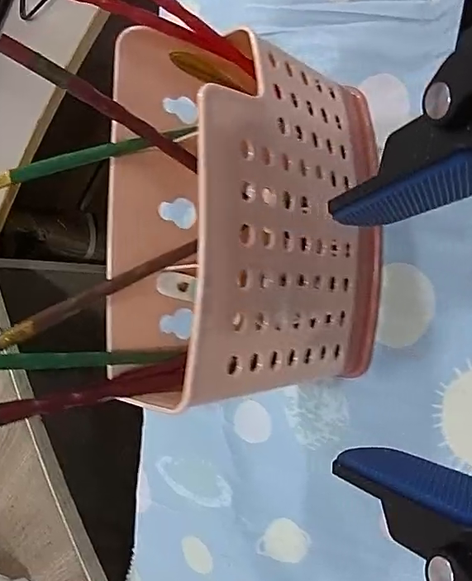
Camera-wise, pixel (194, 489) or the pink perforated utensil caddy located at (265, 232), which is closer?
the pink perforated utensil caddy located at (265, 232)

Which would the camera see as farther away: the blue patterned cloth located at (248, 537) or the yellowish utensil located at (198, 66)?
the blue patterned cloth

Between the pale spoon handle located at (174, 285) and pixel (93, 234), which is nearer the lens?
the pale spoon handle located at (174, 285)

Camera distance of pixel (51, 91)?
21.7 inches

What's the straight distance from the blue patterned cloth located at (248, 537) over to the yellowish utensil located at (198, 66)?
12.5 inches

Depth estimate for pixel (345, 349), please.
11.4 inches

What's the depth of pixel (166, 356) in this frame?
10.1 inches

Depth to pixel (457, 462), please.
10.2 inches

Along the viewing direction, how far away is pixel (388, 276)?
11.7 inches

